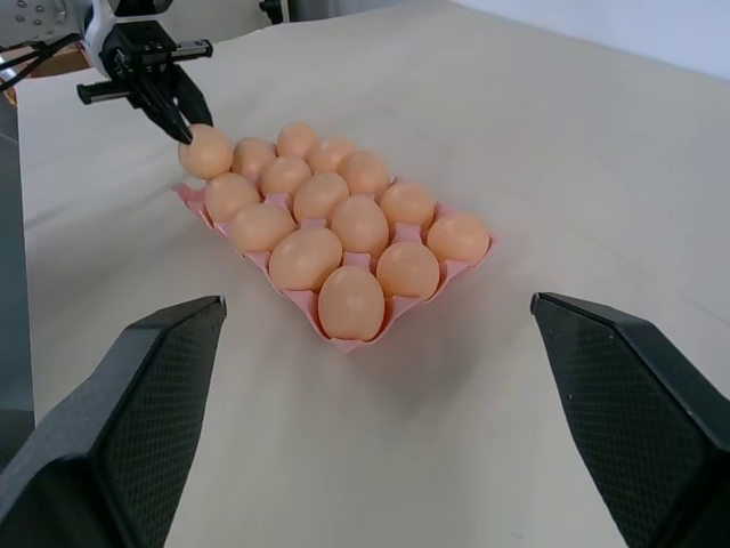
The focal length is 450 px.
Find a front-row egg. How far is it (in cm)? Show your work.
Position in the image: (308, 256)
Edge pixels: (270, 259), (341, 259)
Apparent span = 341 − 270 = 71 px
Actual span ≈ 4.4 cm
Depth = focal length × actual span / apparent span = 450 × 4.4 / 71 = 27.9 cm
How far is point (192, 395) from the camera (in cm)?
8.2
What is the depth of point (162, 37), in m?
0.356
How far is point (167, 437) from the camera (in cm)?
7.1
